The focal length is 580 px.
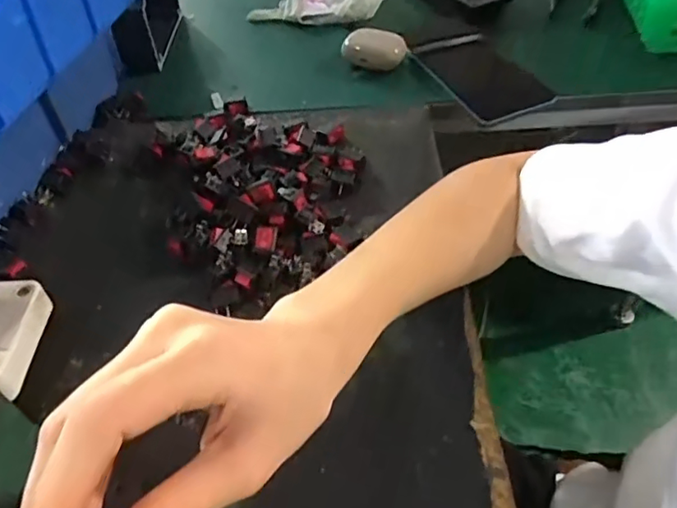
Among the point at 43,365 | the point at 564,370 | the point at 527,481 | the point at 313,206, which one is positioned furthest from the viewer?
the point at 564,370

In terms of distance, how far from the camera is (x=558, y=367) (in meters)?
1.121

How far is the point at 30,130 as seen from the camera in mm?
442

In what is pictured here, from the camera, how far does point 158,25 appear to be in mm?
546

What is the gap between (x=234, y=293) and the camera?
0.371 m

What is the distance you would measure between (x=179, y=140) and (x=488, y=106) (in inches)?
12.39

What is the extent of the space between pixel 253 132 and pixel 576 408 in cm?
85.5

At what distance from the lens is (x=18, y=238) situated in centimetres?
41.7

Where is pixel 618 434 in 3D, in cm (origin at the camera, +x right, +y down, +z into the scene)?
(47.3, 30.4, 101.5)

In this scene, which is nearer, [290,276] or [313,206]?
[290,276]

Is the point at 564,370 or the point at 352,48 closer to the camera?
the point at 352,48

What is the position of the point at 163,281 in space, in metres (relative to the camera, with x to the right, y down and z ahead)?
(-0.118, 0.018, 0.391)

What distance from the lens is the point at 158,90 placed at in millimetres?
535

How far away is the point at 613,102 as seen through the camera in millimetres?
520

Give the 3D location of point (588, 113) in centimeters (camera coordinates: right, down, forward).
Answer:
(23.2, -13.1, 54.3)

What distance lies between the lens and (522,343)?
118.2 centimetres

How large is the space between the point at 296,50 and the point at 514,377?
0.794m

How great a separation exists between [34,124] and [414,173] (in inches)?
11.66

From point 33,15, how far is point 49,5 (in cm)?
1.9

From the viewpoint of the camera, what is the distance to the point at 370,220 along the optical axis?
1.347 feet

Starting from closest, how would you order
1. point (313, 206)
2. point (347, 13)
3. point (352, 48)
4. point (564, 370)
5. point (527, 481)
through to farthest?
point (313, 206), point (527, 481), point (352, 48), point (347, 13), point (564, 370)

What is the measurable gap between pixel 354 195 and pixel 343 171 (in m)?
0.022

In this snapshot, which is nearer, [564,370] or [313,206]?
[313,206]
